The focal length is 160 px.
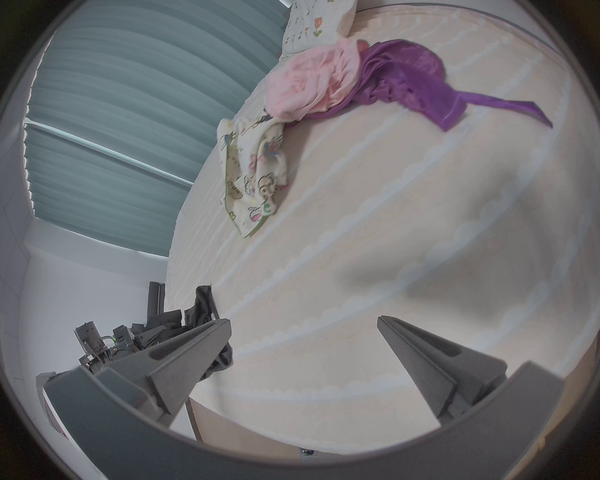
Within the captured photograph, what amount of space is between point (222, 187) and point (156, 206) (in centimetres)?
174.8

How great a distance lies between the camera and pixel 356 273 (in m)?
0.15

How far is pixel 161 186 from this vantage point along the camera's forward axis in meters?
1.36

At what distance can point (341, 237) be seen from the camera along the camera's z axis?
171mm

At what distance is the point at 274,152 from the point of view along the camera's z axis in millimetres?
228

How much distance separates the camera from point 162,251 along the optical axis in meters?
2.10

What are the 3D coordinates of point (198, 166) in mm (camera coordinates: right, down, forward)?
(-1014, -747, 1384)

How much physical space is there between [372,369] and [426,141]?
22.9 centimetres

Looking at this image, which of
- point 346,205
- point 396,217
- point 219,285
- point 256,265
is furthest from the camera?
point 219,285

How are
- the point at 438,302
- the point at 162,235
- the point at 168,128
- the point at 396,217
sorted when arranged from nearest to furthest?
1. the point at 438,302
2. the point at 396,217
3. the point at 168,128
4. the point at 162,235

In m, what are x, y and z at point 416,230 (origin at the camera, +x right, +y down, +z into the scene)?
(0.101, -0.009, 0.123)

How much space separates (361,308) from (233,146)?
12.41 inches

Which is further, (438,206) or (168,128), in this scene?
(168,128)

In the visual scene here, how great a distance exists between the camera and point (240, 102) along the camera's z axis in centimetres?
104.3

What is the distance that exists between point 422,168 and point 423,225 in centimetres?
5.9

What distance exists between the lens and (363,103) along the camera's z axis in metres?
0.19

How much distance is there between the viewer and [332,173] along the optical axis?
0.20 meters

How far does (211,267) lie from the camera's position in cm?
40.0

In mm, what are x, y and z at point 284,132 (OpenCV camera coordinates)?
(-34, -241, 322)

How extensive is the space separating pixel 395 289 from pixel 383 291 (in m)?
0.01

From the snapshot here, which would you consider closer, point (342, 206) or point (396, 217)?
point (396, 217)

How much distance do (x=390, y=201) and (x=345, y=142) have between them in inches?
4.53

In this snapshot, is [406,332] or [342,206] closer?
[406,332]
